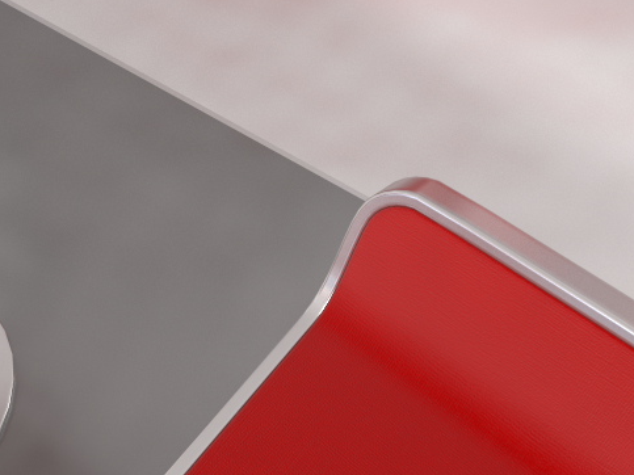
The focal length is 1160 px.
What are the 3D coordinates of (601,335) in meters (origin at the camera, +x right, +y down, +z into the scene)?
(0.20, 0.07, 0.84)

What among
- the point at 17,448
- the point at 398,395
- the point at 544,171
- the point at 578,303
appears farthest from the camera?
the point at 544,171

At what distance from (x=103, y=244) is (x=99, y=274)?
54 millimetres

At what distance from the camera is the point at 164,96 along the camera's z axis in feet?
6.51

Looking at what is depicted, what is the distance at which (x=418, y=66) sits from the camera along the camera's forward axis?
2.03 metres

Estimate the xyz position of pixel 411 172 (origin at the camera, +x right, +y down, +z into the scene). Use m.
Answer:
(0.16, -0.11, 1.92)

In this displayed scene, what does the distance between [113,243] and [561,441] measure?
108 centimetres

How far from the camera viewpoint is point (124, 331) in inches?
69.2

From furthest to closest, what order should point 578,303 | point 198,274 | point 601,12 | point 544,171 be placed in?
point 601,12, point 544,171, point 198,274, point 578,303

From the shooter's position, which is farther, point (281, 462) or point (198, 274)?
point (198, 274)

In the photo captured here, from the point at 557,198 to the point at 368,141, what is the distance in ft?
1.06

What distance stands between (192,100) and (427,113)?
40 centimetres

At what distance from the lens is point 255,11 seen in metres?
2.09

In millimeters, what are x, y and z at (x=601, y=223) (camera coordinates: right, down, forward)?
(454, -23, 1881)

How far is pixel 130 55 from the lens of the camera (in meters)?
2.03

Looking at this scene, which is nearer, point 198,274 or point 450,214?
point 450,214

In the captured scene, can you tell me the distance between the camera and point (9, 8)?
6.81 feet

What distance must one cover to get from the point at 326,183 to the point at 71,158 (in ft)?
1.39

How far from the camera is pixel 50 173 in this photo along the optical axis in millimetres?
1896

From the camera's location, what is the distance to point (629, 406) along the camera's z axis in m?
0.85

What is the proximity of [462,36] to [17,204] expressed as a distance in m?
0.83

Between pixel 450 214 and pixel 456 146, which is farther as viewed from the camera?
pixel 456 146

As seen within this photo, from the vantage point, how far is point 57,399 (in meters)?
1.70
